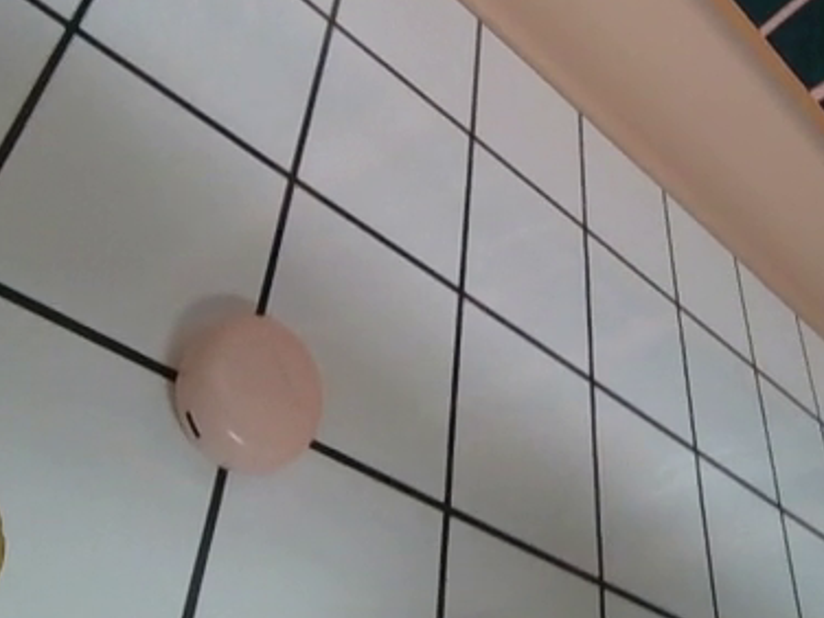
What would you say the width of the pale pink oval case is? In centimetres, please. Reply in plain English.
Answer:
It measures about 4.8 centimeters.
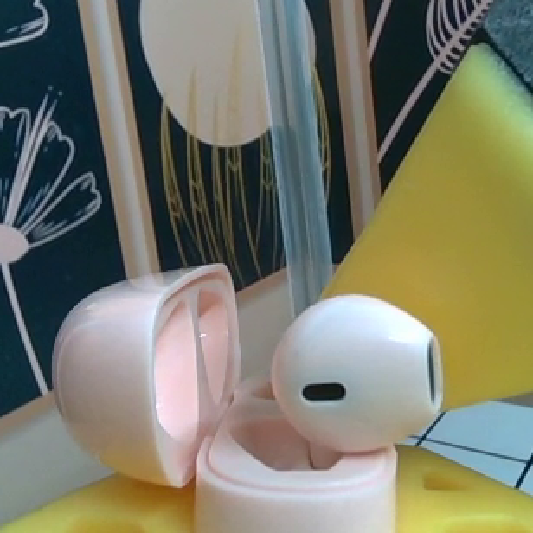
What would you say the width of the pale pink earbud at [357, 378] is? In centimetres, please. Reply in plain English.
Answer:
It measures about 1.7 centimeters.
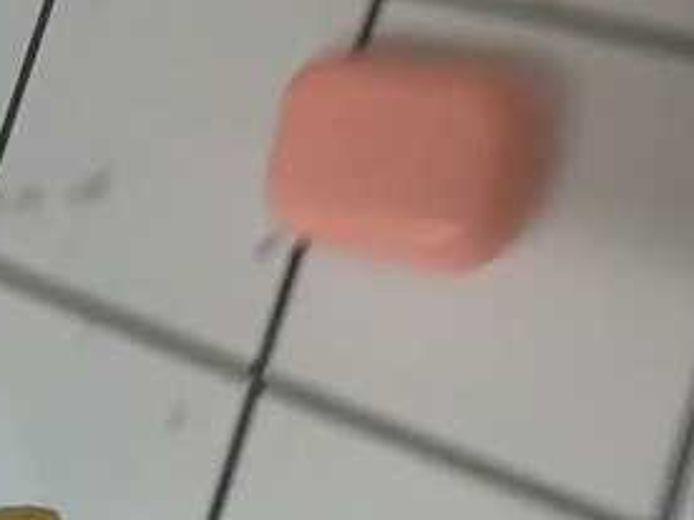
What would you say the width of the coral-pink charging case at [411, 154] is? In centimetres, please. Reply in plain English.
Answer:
It measures about 6.0 centimeters.
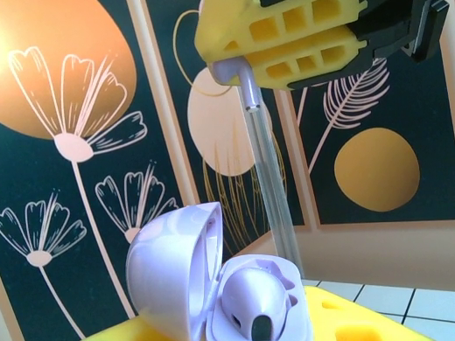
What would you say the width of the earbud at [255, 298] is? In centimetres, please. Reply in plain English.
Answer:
It measures about 1.5 centimeters.
